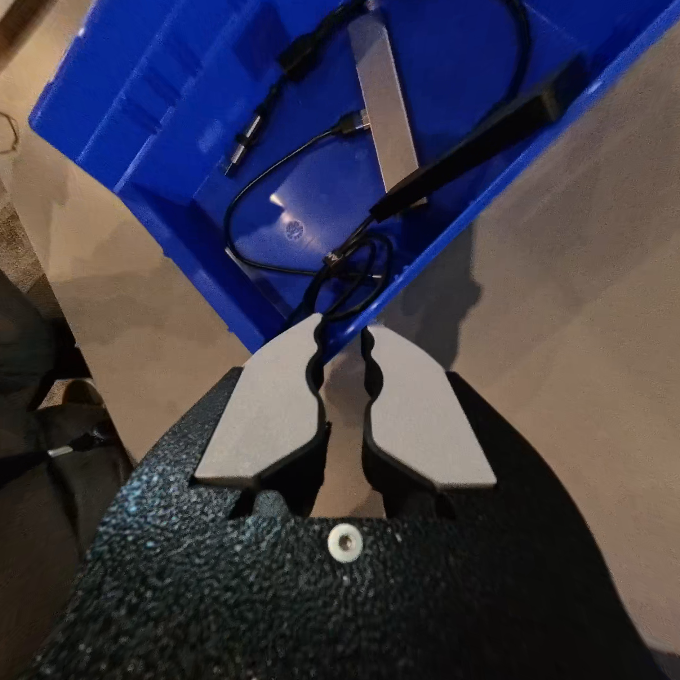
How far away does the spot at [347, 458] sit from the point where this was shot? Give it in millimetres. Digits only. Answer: 232
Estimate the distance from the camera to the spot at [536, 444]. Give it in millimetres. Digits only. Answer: 197
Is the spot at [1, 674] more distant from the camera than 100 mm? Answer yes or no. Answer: yes
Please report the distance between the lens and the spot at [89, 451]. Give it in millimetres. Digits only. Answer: 283
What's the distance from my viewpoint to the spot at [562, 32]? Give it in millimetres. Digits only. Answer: 176
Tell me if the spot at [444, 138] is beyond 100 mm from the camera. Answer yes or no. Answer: yes
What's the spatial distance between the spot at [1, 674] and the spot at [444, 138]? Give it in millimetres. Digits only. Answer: 448
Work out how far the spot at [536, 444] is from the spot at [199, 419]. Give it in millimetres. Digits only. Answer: 215
